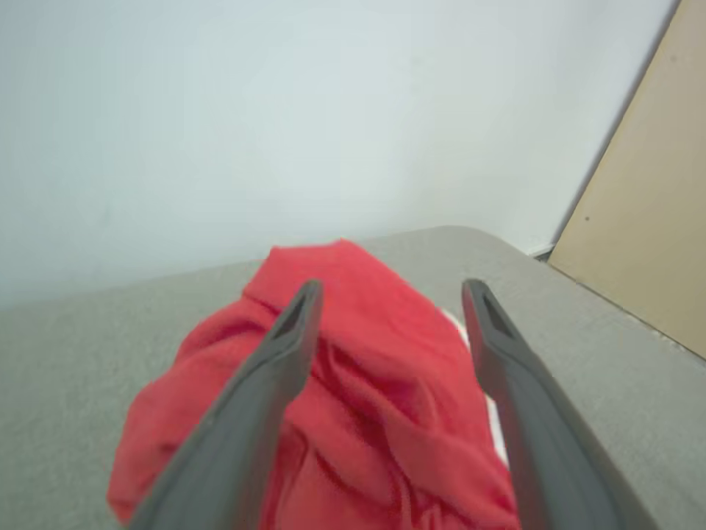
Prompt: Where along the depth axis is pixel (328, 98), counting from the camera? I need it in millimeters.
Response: approx. 467 millimeters

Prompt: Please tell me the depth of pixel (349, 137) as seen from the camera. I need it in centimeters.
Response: approx. 51.1 centimeters

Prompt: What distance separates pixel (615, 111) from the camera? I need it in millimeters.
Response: approx. 980 millimeters

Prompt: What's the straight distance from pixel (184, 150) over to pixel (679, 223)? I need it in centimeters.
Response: approx. 109.8 centimeters

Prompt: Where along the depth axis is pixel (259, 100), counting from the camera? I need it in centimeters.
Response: approx. 42.1 centimeters

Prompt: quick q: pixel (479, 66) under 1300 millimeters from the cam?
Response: yes

